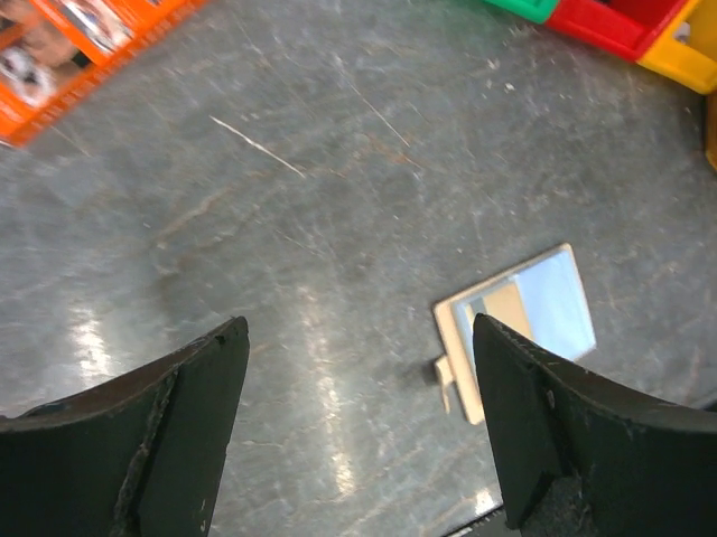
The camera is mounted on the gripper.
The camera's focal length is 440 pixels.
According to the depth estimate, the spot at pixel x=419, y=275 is 339 millimeters from the camera.
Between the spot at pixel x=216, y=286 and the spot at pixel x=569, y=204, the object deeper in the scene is the spot at pixel x=569, y=204.
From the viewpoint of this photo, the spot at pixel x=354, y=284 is 316 millimeters away.
